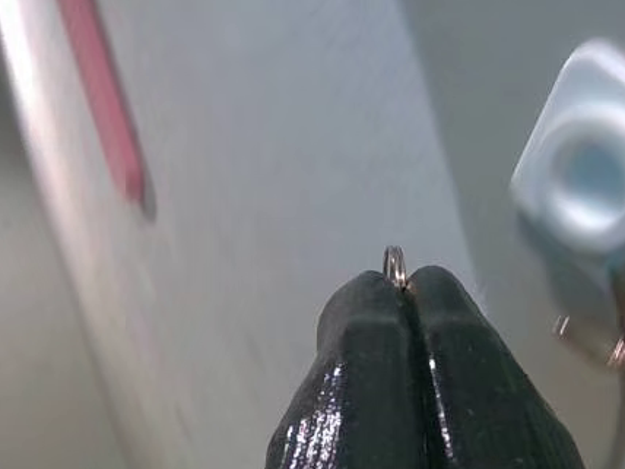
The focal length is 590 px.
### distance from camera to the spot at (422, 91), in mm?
166 mm

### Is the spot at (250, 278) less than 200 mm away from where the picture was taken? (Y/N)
N

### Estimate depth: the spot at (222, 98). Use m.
0.305 m

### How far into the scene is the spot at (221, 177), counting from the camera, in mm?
343 mm

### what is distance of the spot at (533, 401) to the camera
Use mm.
63 mm

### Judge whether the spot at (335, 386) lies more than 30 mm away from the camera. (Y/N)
Y

